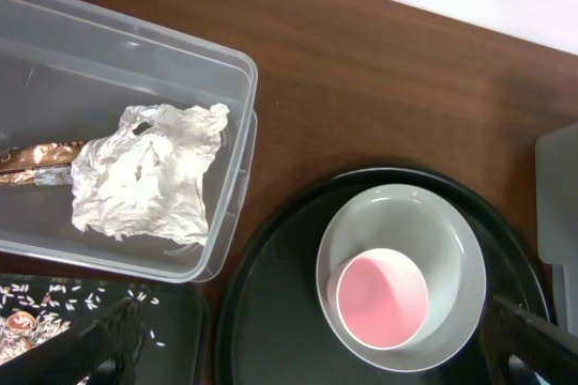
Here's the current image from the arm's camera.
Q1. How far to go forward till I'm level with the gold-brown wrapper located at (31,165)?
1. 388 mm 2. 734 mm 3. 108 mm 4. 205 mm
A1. 4. 205 mm

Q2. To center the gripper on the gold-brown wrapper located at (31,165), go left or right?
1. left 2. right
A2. 1. left

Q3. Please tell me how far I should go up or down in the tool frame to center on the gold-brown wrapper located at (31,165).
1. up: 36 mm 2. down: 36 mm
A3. 2. down: 36 mm

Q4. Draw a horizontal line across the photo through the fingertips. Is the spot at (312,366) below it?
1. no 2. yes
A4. 2. yes

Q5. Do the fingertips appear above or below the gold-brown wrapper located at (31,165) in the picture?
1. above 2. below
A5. 2. below

